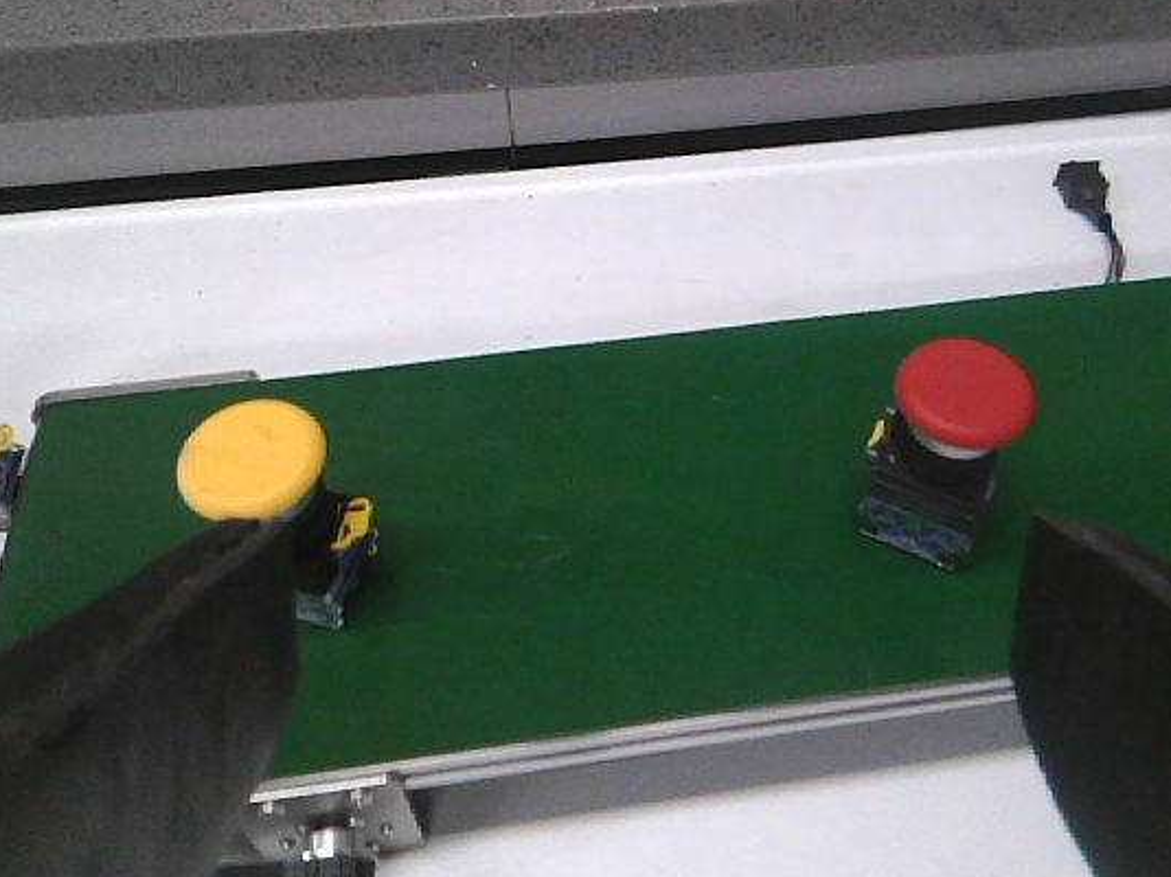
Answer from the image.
### In the actual world, the yellow button @ x=253, y=461 is how far from the red button @ x=963, y=391 in cm? Roughly is fine. Reply in plain English.
About 19 cm apart.

### The red button @ x=963, y=391 width in cm? Roughly is fine. Reply in plain English.
4 cm

### what depth is the yellow button @ x=253, y=461 at
I need it in cm. Roughly is fine. Reply in plain English.
28 cm, roughly.

